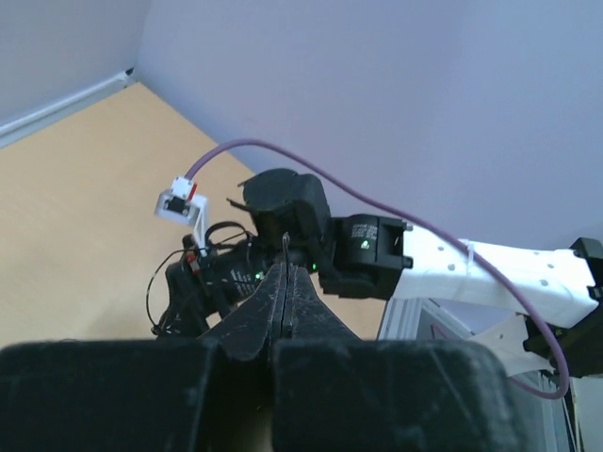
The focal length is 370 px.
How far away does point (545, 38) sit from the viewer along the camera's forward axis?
0.51 m

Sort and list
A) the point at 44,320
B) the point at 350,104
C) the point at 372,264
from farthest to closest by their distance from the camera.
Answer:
the point at 350,104
the point at 44,320
the point at 372,264

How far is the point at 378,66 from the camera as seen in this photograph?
610mm

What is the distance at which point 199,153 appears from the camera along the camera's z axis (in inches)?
29.80

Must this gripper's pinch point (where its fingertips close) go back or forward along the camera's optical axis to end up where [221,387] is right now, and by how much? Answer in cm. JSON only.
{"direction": "back", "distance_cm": 10.4}

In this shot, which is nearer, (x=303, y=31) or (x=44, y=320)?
(x=44, y=320)

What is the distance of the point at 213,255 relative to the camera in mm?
370

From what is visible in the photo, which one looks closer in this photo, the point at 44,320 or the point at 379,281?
the point at 379,281

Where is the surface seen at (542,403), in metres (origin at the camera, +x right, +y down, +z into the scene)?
(0.621, 0.449, 0.950)

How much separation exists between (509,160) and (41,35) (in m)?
0.75

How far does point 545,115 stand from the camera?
1.870 ft

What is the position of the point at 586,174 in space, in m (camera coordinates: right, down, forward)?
(0.466, -0.093, 0.601)

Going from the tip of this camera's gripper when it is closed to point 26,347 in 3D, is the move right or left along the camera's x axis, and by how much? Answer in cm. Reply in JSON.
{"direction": "left", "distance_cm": 2.0}

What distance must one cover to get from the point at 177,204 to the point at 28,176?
35.5cm

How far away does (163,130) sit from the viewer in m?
0.74

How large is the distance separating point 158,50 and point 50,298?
51.8 cm

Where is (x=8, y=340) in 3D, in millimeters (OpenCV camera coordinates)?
(-353, 130, 436)

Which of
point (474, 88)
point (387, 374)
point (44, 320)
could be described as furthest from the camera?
point (474, 88)

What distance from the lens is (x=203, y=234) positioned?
1.206 ft

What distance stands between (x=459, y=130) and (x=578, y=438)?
34.16 inches

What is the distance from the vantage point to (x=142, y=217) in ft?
2.01

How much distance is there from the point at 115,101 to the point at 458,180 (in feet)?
2.21

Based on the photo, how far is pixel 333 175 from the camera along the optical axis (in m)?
0.77

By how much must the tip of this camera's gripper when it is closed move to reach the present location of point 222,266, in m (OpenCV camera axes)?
(-0.074, 0.018, 0.213)

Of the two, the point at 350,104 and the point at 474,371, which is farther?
the point at 350,104

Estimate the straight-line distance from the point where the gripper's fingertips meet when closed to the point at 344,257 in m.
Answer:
0.21

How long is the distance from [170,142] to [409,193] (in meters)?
0.49
